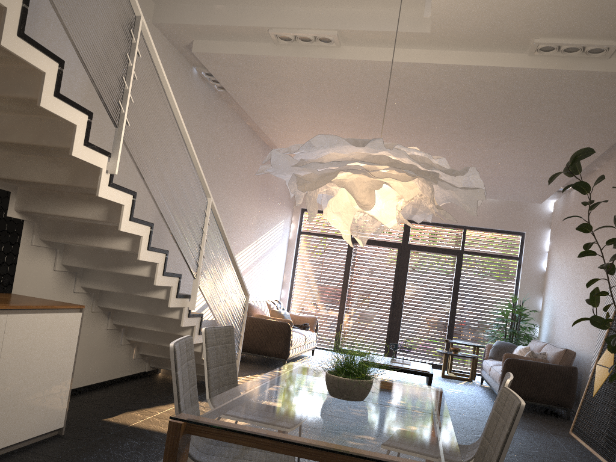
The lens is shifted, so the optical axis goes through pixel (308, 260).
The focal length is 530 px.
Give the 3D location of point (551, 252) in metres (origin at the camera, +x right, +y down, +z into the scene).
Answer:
(4.57, -0.14, 10.00)

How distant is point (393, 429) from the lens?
2113 millimetres

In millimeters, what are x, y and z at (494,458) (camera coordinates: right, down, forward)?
(705, 749, 2017)

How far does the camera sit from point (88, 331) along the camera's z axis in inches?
189

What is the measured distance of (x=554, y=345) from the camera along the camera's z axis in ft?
25.4

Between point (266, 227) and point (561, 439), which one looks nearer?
point (561, 439)

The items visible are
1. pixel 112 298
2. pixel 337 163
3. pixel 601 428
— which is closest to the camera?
pixel 337 163

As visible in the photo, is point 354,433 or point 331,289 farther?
point 331,289

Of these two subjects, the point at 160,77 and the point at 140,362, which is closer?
the point at 160,77

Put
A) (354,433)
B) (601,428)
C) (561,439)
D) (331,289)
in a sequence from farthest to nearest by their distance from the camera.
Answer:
(331,289)
(561,439)
(601,428)
(354,433)

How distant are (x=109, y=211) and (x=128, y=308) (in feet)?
4.73

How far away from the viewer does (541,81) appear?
16.2ft

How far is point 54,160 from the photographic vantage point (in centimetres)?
335

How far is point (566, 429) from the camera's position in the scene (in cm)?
634

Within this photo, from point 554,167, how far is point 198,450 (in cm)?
696

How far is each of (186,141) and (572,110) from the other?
13.1ft

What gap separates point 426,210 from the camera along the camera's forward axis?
9.36ft

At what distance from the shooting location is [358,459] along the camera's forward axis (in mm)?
1749

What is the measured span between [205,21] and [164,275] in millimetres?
2541

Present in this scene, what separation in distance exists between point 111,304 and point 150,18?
2.75 m

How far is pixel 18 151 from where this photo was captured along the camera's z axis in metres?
3.34

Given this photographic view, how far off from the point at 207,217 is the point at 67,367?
67.3 inches

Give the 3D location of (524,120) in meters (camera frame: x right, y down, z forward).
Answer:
(2.43, -1.56, 5.96)
